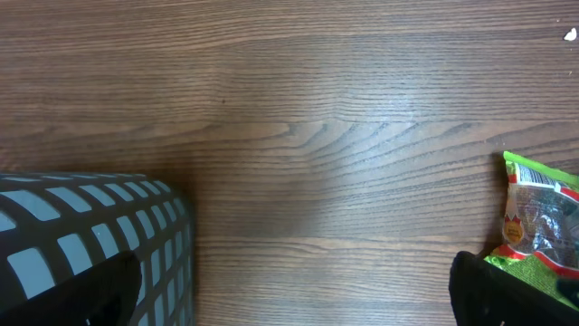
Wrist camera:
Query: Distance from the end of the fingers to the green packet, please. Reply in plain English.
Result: Looks like 31.4 cm.
